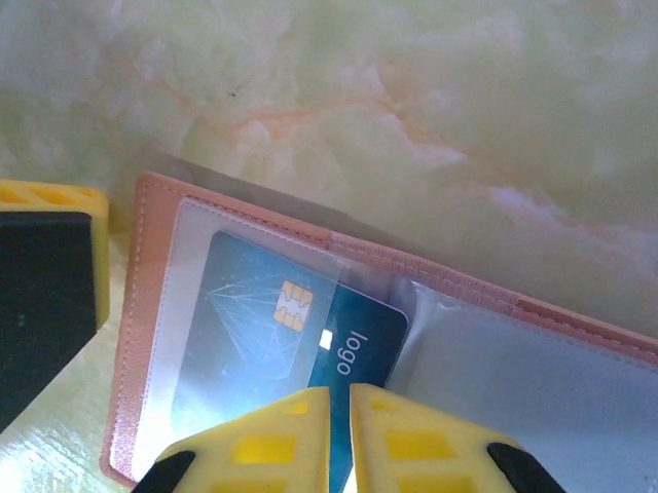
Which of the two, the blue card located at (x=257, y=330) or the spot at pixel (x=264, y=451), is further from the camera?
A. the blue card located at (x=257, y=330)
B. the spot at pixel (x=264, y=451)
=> A
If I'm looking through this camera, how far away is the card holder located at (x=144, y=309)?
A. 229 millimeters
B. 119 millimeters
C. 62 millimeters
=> B
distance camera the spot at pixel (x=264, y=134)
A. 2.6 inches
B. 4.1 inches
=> B
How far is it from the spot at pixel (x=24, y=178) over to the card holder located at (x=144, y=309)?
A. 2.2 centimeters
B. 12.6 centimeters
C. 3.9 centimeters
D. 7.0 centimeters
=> D
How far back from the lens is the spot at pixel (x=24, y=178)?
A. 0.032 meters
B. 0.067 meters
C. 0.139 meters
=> C
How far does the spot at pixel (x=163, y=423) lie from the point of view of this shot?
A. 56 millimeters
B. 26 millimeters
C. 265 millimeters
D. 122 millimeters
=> D
